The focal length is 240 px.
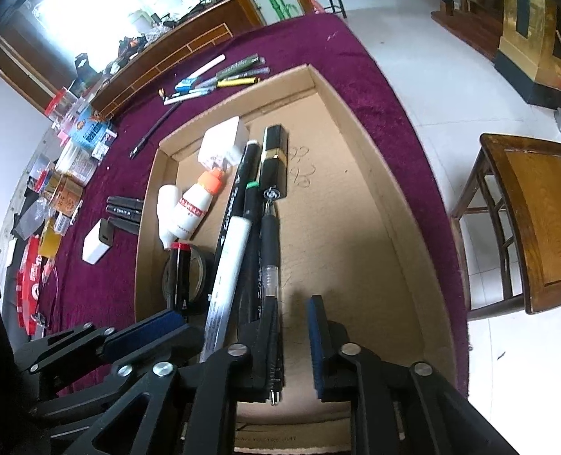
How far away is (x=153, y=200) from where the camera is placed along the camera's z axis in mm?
233

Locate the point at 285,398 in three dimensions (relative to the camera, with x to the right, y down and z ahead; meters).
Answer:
(0.002, 0.110, 0.127)

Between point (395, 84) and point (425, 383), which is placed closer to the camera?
point (425, 383)

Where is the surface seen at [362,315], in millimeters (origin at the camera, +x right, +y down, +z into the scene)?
(49, 52, 132)

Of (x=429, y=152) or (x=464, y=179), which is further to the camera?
(x=429, y=152)

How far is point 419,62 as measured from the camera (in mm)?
1232

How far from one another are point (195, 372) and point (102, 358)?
0.251ft

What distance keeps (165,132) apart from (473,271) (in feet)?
3.384

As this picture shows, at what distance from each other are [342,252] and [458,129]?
1.302 metres

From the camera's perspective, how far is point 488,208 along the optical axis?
0.466 m

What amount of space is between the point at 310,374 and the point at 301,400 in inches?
0.76

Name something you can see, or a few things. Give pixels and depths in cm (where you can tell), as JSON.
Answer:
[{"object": "black gel pen", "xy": [270, 261], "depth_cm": 16.0}, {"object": "shallow cardboard tray", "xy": [365, 222], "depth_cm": 15.5}, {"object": "white box", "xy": [98, 242], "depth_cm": 26.8}, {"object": "wooden chair", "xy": [530, 222]}]

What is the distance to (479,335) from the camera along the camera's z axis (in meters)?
0.578

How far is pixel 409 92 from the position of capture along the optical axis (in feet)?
3.729

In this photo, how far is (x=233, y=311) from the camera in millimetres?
155

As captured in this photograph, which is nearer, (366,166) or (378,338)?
(378,338)

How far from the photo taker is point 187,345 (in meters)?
0.109

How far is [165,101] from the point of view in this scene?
1.386 ft
